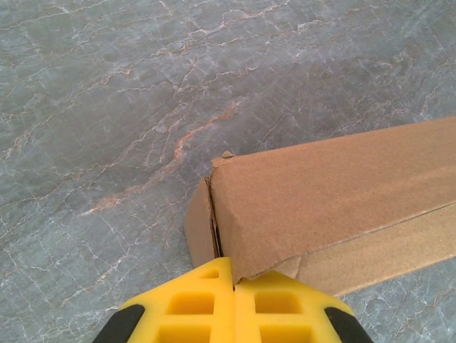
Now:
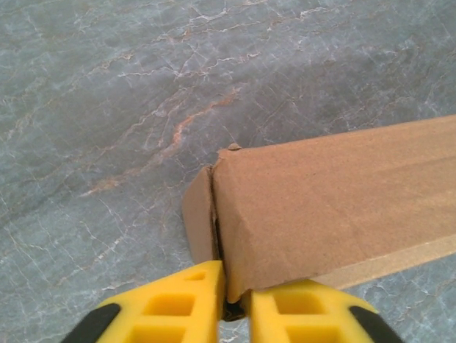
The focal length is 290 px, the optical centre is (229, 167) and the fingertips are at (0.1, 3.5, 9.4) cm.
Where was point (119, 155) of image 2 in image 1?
[120, 172]
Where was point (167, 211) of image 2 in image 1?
[169, 228]
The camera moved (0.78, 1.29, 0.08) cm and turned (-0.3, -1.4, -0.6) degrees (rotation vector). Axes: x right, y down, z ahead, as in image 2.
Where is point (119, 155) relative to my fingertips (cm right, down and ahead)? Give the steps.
In image 1: (120, 172)
Lens distortion: small
Corrected for the turn = (120, 172) rotated by (0.3, 1.4, 0.6) degrees = (128, 169)
Disparity in y = 169 - 155 = 14 px
Pixels from centre = 169 - 167 = 2 px
Depth = (focal length * move down - pixels from centre * move ahead) / disparity = (290 * 1.29 - 2 * 0.08) / 14 = (374.1 - 0.16) / 14 = 373.94 / 14 = 26.7 cm
Right of the camera = (x - centre x) * depth / focal length = (119 - 229) * 26.7 / 290 = -10.1 cm
Down from the camera = (y - centre y) * depth / focal length = (155 - 167) * 26.7 / 290 = -1.1 cm
From the fingertips = (right, down, depth) - fingertips = (-10.1, -1.1, 26.7) - (0.1, 3.5, 9.4) = (-10.2, -4.6, 17.3) cm
Between the fingers? no
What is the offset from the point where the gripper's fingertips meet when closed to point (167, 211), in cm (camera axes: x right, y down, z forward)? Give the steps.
In image 1: (169, 228)
Lens distortion: small
Corrected for the turn = (169, 228) rotated by (0.3, 1.4, 0.6) degrees = (176, 226)
Disparity in y = 226 - 211 = 15 px
Pixels from centre = 226 - 167 = 59 px
Depth = (focal length * move down - pixels from centre * move ahead) / disparity = (290 * 1.29 - 59 * 0.08) / 15 = (374.1 - 4.72) / 15 = 369.38 / 15 = 24.6 cm
Right of the camera = (x - centre x) * depth / focal length = (167 - 229) * 24.6 / 290 = -5.3 cm
Down from the camera = (y - centre y) * depth / focal length = (211 - 167) * 24.6 / 290 = 3.7 cm
From the fingertips = (right, down, depth) - fingertips = (-5.3, 3.7, 24.6) - (0.1, 3.5, 9.4) = (-5.4, 0.2, 15.2) cm
Between the fingers? no
